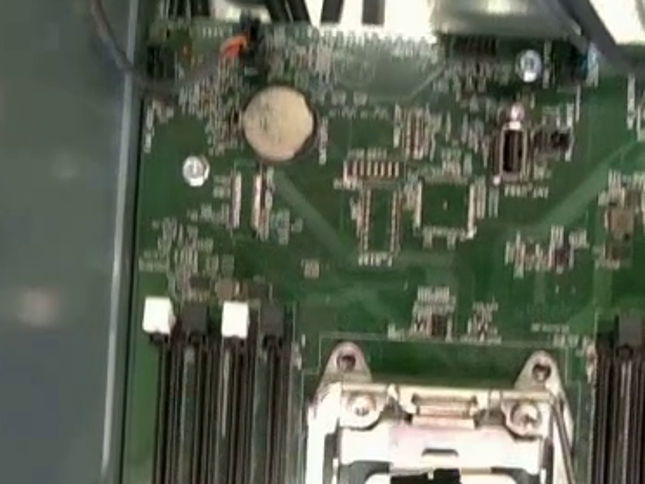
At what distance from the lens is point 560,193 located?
19.3cm

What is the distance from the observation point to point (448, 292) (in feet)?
0.642

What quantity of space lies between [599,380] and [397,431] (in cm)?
5.9

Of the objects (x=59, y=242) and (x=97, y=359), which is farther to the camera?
(x=97, y=359)

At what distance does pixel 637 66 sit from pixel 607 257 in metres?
0.054

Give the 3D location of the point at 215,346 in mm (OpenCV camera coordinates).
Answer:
(-29, 29, 195)

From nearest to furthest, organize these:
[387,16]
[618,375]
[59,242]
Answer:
[59,242], [618,375], [387,16]

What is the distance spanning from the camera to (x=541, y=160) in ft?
0.633

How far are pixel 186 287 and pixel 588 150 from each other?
12.2 centimetres

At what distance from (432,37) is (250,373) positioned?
10.9 cm

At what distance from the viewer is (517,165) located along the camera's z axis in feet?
0.594

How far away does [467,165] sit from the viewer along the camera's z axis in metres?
0.195

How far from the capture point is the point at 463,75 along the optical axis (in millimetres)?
195

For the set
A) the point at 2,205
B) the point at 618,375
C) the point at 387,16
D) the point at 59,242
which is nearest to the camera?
the point at 2,205

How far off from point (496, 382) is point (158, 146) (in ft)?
0.388

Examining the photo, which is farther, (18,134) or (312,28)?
(312,28)

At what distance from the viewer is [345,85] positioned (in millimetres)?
198

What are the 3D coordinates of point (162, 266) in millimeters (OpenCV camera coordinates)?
(-46, 7, 203)

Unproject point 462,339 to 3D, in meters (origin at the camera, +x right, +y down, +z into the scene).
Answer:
(0.040, 0.028, 0.196)

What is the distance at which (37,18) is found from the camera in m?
0.148

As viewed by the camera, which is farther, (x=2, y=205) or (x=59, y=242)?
(x=59, y=242)

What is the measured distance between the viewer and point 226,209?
20.1 centimetres

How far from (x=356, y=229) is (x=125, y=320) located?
0.070 metres
